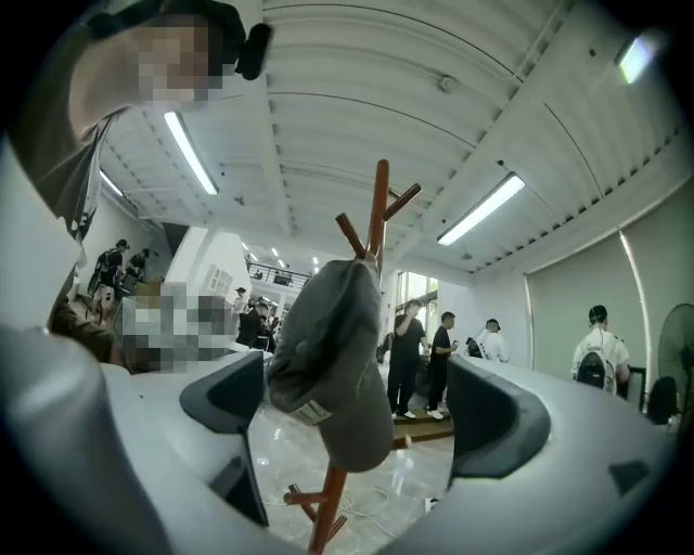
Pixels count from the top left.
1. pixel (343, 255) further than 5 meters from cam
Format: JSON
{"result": false}
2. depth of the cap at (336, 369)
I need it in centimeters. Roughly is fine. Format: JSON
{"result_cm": 15}
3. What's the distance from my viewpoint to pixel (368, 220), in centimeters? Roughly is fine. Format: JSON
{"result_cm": 234}
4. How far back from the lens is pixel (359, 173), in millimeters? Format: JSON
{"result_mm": 1631}
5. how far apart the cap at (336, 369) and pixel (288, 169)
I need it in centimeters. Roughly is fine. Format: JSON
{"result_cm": 214}
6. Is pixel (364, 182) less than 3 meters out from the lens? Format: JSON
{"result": true}
